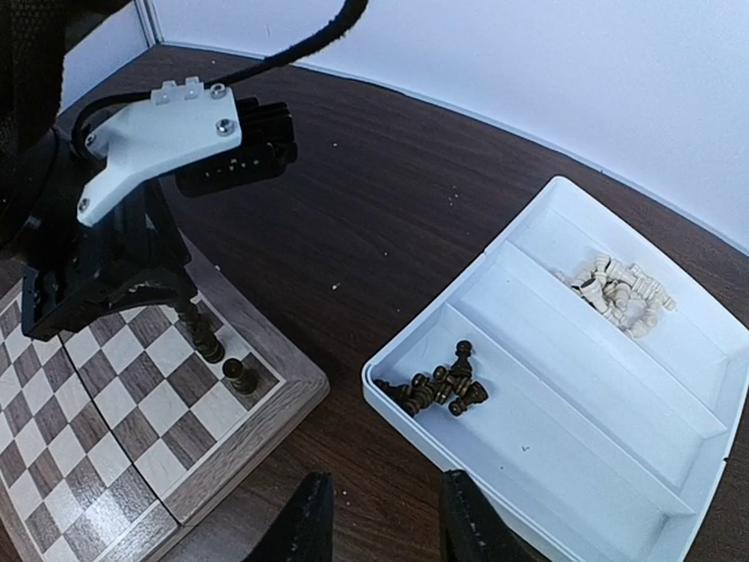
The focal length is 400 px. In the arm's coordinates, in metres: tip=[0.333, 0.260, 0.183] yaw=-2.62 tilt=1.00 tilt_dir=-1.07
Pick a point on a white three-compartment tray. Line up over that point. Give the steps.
White three-compartment tray: pixel (599, 439)
Going straight down, the gripper lands at: (378, 504)
Gap right in the picture ~ 0.159 m
Gap up in the picture ~ 0.030 m
Picture right, in the arm's axes = (cos(yaw), sin(yaw)) = (cos(-2.62), sin(-2.62)) = (-0.867, -0.498)
Picture up, in the arm's axes = (-sin(yaw), cos(yaw)) = (0.498, -0.867)
Move = gap right * picture right + gap up * picture up = 0.159 * (-0.867, -0.498) + 0.030 * (0.498, -0.867) = (-0.123, -0.105) m
New position = tip + move = (0.333, 0.260) + (-0.123, -0.105) = (0.210, 0.155) m
Distance to move = sqrt((-0.123)**2 + (-0.105)**2) = 0.162 m
Already lined up (within 0.02 m)? 0.162 >= 0.02, so no
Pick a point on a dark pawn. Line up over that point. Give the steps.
Dark pawn: pixel (476, 395)
Going straight down, the gripper lands at: (378, 504)
Gap right in the picture ~ 0.069 m
Gap up in the picture ~ 0.071 m
Picture right, in the arm's axes = (cos(yaw), sin(yaw)) = (cos(-2.62), sin(-2.62)) = (-0.867, -0.498)
Picture up, in the arm's axes = (-sin(yaw), cos(yaw)) = (0.498, -0.867)
Move = gap right * picture right + gap up * picture up = 0.069 * (-0.867, -0.498) + 0.071 * (0.498, -0.867) = (-0.024, -0.096) m
New position = tip + move = (0.333, 0.260) + (-0.024, -0.096) = (0.309, 0.164) m
Distance to move = sqrt((-0.024)**2 + (-0.096)**2) = 0.099 m
Already lined up (within 0.02 m)? 0.099 >= 0.02, so no
